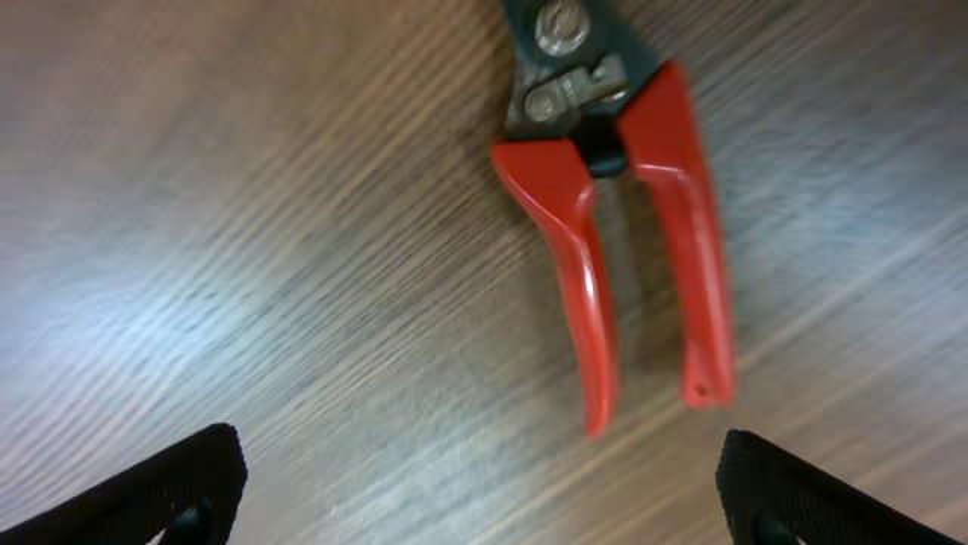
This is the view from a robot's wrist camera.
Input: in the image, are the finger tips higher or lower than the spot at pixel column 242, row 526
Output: higher
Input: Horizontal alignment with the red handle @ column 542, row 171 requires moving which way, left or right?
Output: right
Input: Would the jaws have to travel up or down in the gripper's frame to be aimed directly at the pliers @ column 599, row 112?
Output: up
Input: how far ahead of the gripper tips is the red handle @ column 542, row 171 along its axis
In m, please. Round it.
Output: 0.05 metres
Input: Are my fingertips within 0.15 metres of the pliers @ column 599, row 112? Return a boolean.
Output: true
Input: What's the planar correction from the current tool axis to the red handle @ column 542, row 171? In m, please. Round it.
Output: 0.02 metres right / 0.04 metres up
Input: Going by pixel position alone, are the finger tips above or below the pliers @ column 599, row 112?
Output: below
